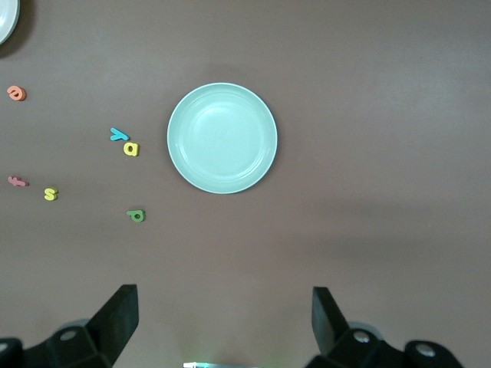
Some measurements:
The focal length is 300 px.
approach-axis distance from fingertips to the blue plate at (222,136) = 41 centimeters
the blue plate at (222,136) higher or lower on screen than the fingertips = higher
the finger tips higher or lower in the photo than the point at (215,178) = lower
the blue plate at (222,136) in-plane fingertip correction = left 3 centimeters, up 11 centimeters
